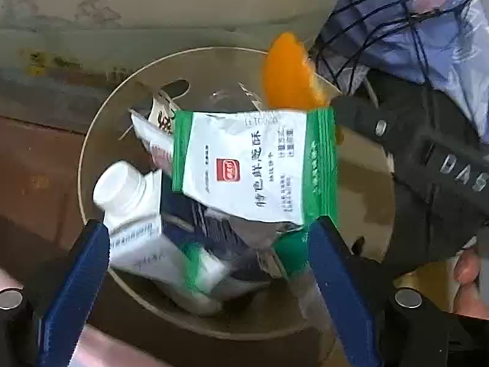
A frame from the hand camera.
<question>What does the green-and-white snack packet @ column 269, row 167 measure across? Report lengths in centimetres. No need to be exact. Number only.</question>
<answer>6</answer>
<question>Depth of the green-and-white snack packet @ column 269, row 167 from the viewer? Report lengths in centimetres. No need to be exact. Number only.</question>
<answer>19</answer>
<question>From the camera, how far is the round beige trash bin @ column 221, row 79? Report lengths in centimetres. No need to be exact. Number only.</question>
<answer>30</answer>
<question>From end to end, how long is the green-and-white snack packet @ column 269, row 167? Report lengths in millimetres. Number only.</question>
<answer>85</answer>
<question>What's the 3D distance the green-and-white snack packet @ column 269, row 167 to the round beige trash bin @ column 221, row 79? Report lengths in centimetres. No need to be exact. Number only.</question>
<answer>13</answer>
